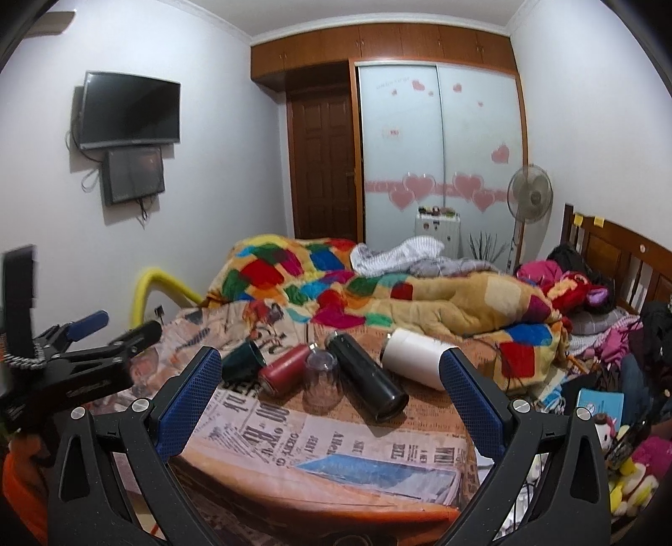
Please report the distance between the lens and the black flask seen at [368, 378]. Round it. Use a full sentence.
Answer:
The range from the camera to the black flask seen at [368, 378] is 39 centimetres.
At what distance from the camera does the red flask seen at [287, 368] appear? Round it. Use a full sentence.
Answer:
From where the picture was taken, the red flask seen at [287, 368] is about 43 centimetres away.
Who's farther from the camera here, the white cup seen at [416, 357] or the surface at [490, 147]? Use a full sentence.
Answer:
Between the white cup seen at [416, 357] and the surface at [490, 147], the object deeper in the scene is the surface at [490, 147].
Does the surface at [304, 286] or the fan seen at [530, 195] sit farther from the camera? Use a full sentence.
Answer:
Of the surface at [304, 286] and the fan seen at [530, 195], the more distant from the viewpoint is the fan seen at [530, 195].
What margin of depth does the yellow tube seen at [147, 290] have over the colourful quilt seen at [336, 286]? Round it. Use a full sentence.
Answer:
Compared with the colourful quilt seen at [336, 286], the yellow tube seen at [147, 290] is farther from the lens by 29 centimetres.
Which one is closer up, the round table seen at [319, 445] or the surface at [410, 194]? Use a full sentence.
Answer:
Between the round table seen at [319, 445] and the surface at [410, 194], the one more in the foreground is the round table seen at [319, 445].
